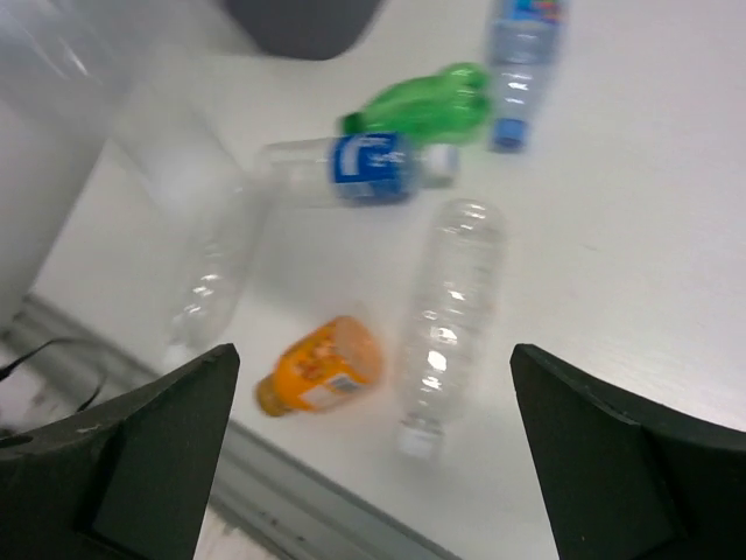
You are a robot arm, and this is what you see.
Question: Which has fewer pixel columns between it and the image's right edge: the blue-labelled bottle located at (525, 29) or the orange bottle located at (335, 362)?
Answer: the blue-labelled bottle

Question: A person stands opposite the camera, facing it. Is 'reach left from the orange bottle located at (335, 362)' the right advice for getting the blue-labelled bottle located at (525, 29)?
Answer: yes

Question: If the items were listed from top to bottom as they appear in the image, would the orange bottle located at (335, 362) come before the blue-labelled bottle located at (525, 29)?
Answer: no

